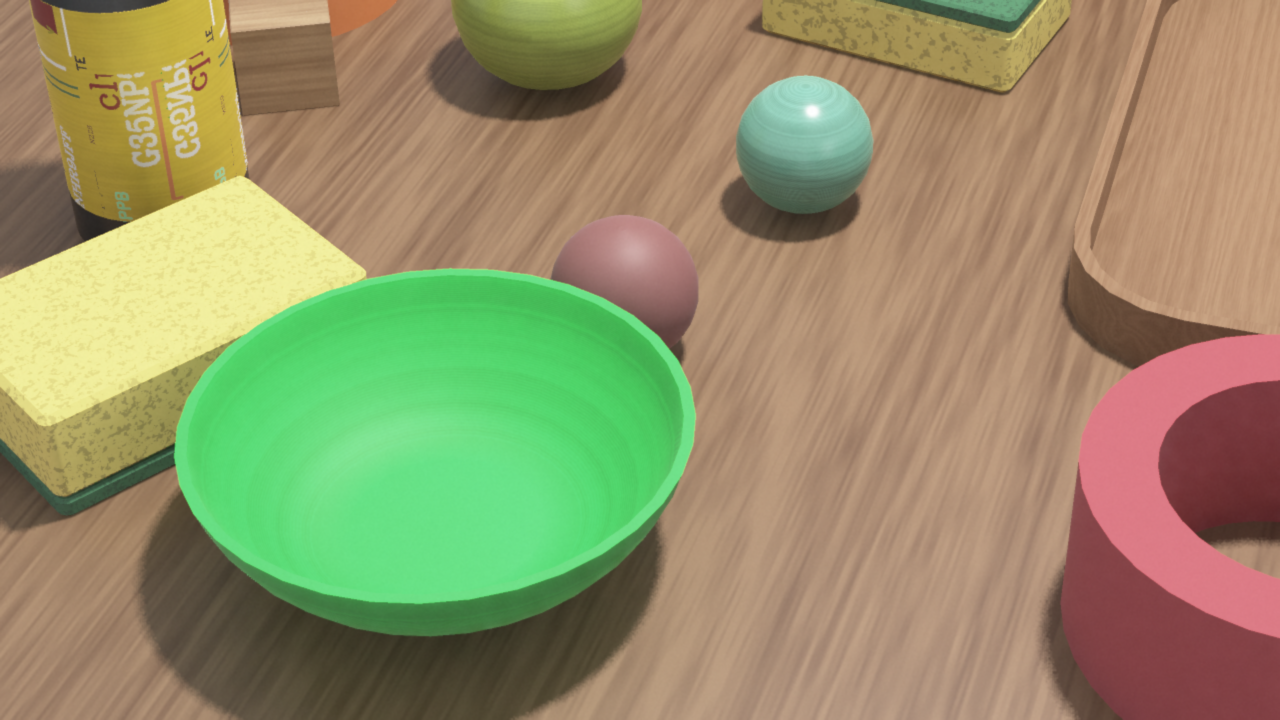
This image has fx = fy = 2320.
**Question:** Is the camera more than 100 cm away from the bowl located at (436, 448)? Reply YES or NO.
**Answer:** NO

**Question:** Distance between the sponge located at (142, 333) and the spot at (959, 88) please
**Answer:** around 30.1 cm

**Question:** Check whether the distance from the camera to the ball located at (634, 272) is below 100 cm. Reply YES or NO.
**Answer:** YES

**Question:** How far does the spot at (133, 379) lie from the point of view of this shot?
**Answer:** around 61.7 cm

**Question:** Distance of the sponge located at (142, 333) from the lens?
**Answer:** around 63.1 cm

